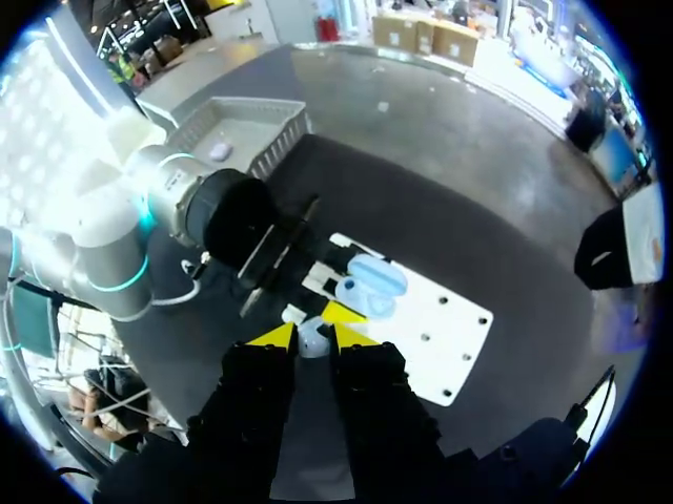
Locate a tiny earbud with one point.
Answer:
(311, 340)

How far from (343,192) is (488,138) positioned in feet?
4.65

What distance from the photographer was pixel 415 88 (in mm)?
1353

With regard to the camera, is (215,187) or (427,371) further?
(427,371)

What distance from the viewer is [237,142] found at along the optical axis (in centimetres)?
47.3

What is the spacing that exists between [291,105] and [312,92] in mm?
1637

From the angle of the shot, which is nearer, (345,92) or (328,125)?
(328,125)

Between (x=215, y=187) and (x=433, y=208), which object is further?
(x=433, y=208)

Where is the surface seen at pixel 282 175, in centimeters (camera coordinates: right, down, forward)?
(-7.8, -13.2, 40.8)

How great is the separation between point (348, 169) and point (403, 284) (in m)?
0.29

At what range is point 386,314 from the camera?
15.2 centimetres

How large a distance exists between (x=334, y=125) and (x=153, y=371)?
5.400 ft

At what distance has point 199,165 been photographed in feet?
0.69

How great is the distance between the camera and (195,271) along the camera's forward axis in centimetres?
19.6

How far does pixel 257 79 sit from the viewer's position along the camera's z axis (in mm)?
773

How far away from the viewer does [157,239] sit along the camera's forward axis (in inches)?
16.05

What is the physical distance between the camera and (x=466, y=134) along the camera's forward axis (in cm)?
108.5

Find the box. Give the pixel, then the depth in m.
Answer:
(274, 150), 0.381 m

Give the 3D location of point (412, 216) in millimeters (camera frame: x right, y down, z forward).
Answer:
(146, -46, 341)
